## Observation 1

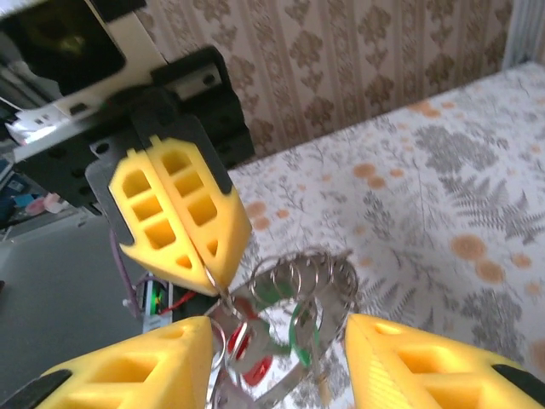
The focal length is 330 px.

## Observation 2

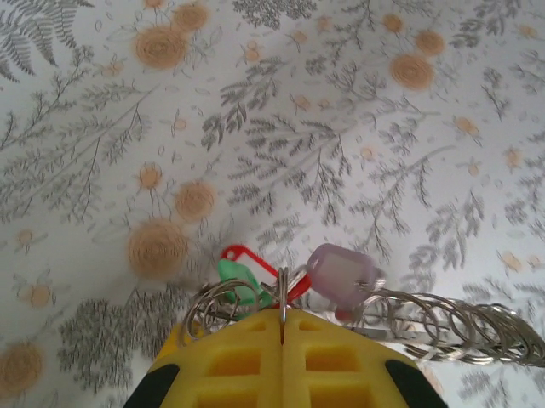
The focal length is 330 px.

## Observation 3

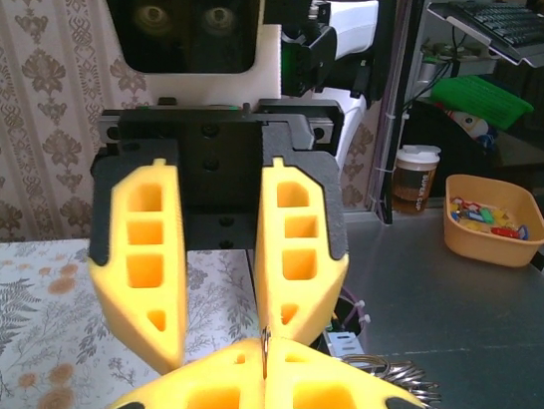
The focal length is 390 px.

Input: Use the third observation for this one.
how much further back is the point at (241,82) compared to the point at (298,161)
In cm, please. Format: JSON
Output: {"estimate_cm": 2.2}
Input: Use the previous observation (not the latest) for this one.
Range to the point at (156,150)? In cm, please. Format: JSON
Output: {"estimate_cm": 25.1}
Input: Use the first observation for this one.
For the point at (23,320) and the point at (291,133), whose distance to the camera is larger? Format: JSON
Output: {"estimate": "point at (291,133)"}
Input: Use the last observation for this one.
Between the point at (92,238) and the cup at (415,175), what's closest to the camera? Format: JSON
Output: {"estimate": "point at (92,238)"}
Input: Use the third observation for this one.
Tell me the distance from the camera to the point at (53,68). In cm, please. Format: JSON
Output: {"estimate_cm": 63.3}
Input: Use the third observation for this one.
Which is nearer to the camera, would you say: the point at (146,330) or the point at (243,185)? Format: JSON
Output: {"estimate": "point at (146,330)"}
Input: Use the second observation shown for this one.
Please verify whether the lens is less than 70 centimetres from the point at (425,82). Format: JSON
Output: {"estimate": true}
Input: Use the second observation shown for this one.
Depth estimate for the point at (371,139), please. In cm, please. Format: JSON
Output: {"estimate_cm": 27.0}
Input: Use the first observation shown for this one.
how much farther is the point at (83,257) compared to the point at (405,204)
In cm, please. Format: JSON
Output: {"estimate_cm": 11.7}
